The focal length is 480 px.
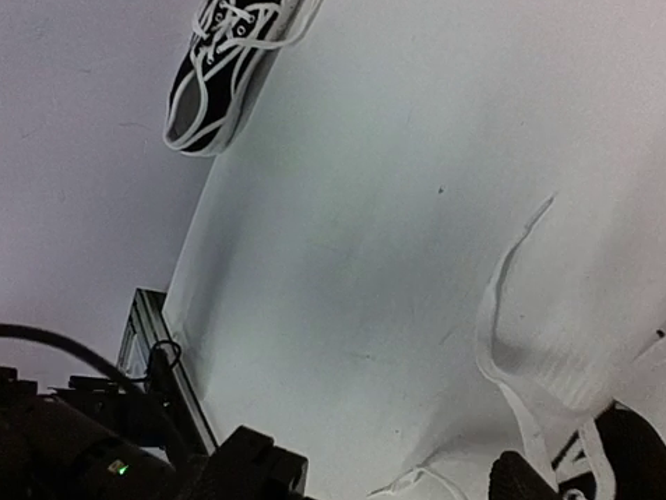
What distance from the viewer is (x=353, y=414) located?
317mm

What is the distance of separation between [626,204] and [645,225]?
0.014m

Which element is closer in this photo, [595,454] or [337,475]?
[595,454]

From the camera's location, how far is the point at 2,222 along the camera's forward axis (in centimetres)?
49.7

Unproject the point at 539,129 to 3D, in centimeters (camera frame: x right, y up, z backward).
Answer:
(11.1, 6.5, -23.7)

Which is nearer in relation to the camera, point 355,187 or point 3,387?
point 3,387

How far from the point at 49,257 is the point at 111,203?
0.369 ft

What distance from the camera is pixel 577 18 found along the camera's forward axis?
22.2 cm

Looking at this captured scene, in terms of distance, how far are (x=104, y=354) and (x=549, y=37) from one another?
0.699m

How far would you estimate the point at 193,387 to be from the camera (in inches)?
20.77

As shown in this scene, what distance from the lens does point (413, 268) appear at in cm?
29.5

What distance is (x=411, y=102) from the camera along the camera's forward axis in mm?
319

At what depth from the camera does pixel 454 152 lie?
28.2cm

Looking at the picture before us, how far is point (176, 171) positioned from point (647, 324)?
54.2cm

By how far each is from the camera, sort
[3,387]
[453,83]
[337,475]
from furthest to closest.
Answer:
[337,475] > [453,83] > [3,387]

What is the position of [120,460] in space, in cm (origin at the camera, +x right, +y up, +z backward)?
(-8.5, -8.4, -16.8)

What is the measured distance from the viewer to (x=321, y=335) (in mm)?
356

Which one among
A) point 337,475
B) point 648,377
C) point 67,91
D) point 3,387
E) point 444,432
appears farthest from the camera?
point 67,91

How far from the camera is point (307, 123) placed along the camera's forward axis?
1.368ft

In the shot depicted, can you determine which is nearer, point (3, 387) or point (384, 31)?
point (3, 387)

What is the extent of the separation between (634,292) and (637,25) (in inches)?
5.36

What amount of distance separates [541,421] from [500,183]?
0.129 metres

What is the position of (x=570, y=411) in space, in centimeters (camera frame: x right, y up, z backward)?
(11.2, -7.8, -20.1)
